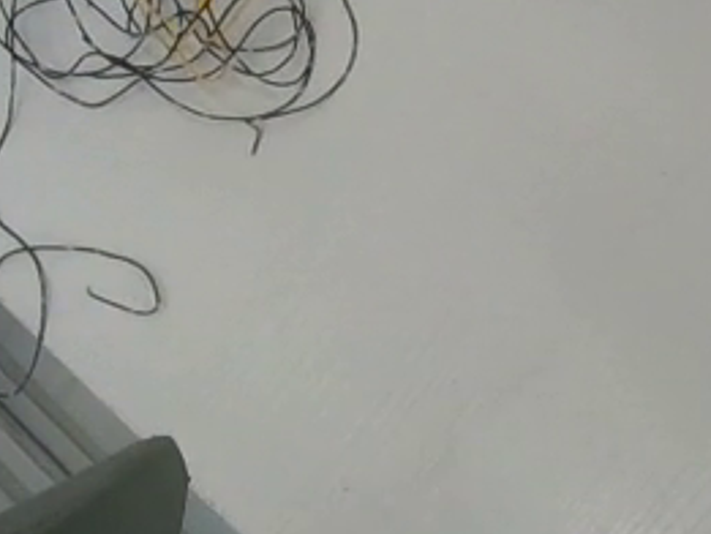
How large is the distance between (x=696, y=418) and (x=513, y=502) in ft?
0.260

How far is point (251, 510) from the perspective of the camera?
17.30 inches

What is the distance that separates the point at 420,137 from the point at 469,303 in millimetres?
81

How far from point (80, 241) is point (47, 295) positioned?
0.029 meters

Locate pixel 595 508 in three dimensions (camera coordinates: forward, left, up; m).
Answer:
(0.398, -0.093, -0.093)

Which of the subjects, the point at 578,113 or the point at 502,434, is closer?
the point at 502,434

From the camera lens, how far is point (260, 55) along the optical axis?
0.513 metres

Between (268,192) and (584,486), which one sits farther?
(268,192)

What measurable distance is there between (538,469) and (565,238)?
0.098 metres

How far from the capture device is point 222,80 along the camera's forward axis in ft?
1.687

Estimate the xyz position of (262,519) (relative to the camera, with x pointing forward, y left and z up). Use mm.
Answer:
(437, 38, -104)

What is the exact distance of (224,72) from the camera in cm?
51.5

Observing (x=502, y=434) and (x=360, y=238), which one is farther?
(x=360, y=238)

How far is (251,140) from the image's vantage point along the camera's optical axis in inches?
19.63

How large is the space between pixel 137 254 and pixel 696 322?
0.250 metres

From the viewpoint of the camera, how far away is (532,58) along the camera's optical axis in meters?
0.470

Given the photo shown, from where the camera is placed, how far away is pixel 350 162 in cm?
48.0

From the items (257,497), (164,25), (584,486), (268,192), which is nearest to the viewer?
(584,486)

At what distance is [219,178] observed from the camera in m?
0.497

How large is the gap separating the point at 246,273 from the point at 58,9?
0.598ft

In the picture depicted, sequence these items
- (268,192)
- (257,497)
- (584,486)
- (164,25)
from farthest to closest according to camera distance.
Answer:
(164,25)
(268,192)
(257,497)
(584,486)

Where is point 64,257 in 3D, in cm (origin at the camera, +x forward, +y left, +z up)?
(50.7, 13.3, 0.4)

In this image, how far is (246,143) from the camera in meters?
0.499
